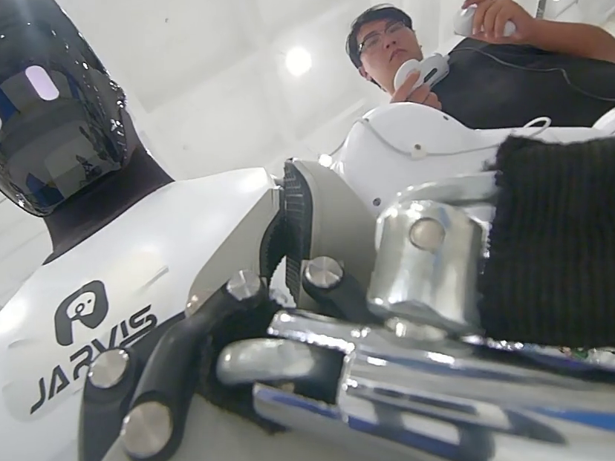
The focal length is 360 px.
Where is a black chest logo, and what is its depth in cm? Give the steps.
Pixel: (82, 312)
Edge pixels: (54, 330), (106, 295)
Apparent span = sqrt((106 - 54)^2 + (330 - 295)^2) = 63 px
True span: about 3.2 cm
Distance from the camera = focal length * true span / apparent span = 360 * 3.2 / 63 = 18.3 cm
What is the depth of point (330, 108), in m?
4.136
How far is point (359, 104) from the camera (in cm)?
421.3
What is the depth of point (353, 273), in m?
0.079
